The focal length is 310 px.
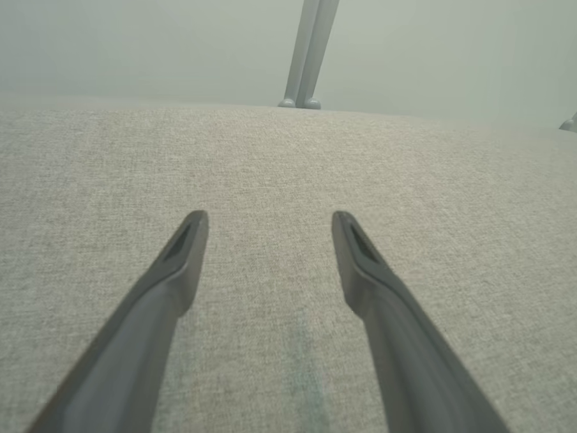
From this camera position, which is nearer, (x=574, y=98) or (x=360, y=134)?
(x=360, y=134)

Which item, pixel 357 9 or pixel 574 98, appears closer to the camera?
pixel 357 9

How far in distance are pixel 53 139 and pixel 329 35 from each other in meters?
0.554

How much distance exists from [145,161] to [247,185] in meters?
0.065

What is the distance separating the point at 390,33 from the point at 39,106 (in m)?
0.644

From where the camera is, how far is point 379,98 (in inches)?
29.08

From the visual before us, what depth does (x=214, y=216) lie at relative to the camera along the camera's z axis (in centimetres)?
16.4

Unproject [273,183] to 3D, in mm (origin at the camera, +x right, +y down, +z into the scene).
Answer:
(-9, -21, 195)

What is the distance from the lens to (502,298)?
0.170 m

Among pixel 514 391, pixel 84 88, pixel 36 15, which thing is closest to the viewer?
pixel 514 391

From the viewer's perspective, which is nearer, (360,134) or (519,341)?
(519,341)

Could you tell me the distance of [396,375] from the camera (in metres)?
0.067

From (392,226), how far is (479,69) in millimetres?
750

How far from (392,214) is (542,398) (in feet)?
0.355

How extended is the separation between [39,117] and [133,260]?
0.485 ft

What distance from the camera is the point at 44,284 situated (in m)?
0.117

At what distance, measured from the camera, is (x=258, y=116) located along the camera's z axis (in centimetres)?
26.2

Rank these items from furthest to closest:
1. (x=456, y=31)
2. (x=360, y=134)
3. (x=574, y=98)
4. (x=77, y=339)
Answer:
1. (x=574, y=98)
2. (x=456, y=31)
3. (x=360, y=134)
4. (x=77, y=339)

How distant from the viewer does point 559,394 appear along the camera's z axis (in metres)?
0.140

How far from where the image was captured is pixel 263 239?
0.160 metres

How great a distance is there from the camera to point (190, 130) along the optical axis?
0.731ft

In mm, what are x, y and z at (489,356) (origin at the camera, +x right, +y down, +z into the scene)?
(89, 61, 145)

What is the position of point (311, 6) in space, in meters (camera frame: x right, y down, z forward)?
(0.042, -0.371, 0.537)
